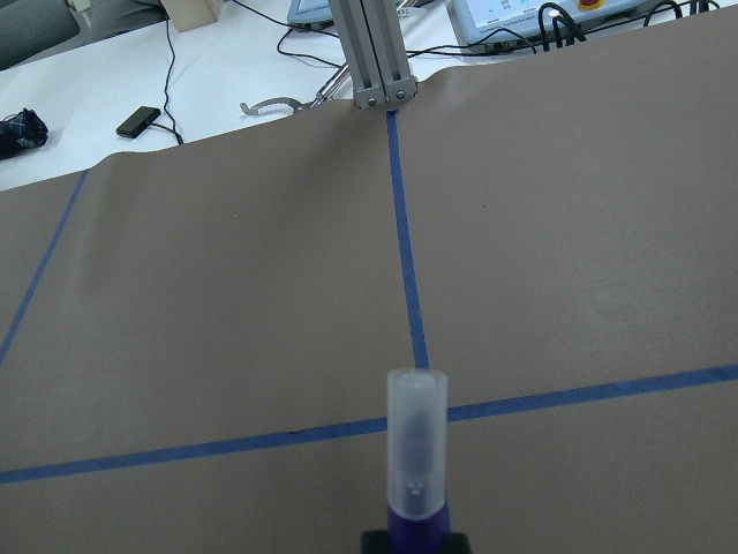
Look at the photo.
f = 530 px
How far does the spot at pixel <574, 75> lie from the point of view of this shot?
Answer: about 0.545 m
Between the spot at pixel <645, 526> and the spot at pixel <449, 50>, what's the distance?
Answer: about 0.721 m
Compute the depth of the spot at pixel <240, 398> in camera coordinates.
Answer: about 0.410 m
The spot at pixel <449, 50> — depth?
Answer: about 0.823 m
